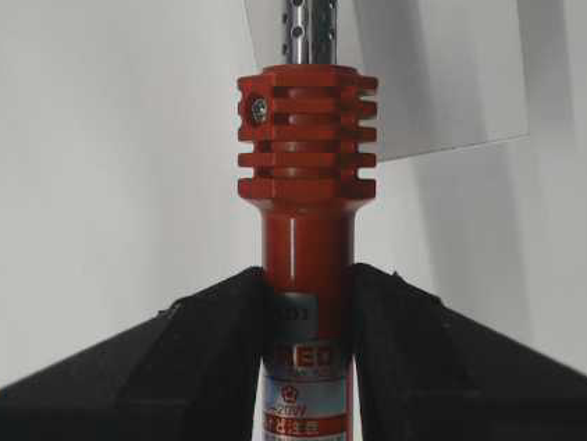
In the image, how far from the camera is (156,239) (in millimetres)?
216

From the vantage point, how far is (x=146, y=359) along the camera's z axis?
103 mm

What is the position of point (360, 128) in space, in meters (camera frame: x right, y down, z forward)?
(0.012, -0.016, 0.156)

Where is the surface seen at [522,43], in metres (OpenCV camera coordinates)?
(0.051, -0.039, 0.202)

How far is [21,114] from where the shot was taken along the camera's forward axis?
210 millimetres

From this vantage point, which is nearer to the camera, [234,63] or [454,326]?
[454,326]

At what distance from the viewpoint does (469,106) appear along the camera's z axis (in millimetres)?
187

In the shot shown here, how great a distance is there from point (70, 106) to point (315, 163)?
81 millimetres

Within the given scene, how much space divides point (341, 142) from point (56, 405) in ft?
0.259

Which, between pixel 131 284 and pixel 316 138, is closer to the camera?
pixel 316 138

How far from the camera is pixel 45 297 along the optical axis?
8.71 inches

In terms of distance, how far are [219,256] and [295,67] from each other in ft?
0.246

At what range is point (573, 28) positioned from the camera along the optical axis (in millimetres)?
200

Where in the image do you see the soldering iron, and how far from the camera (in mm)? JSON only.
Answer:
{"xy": [306, 327], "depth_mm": 153}

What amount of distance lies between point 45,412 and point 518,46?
0.131 m

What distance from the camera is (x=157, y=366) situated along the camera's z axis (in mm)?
100

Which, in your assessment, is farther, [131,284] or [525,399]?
[131,284]

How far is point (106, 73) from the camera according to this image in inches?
8.12
